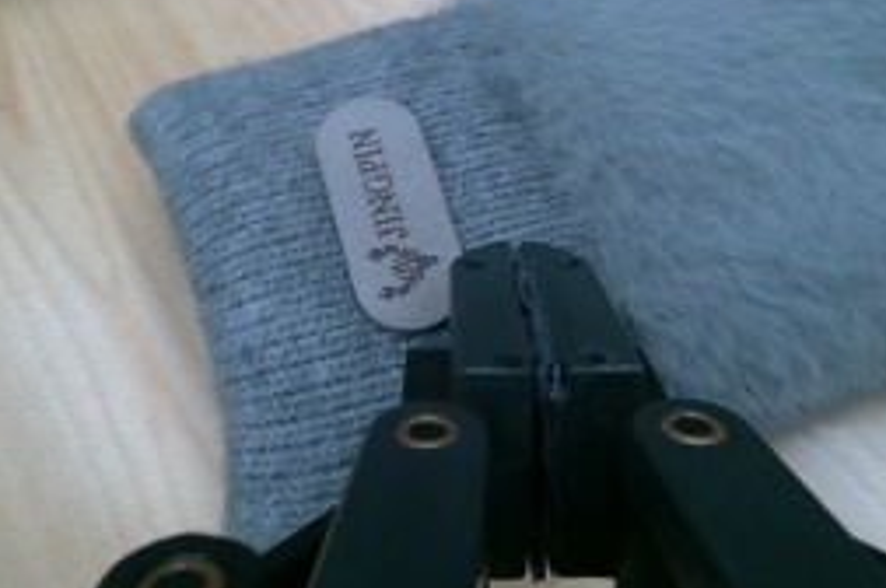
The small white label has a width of 1.7 centimeters.
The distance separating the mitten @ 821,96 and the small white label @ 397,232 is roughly 7.9 centimeters.
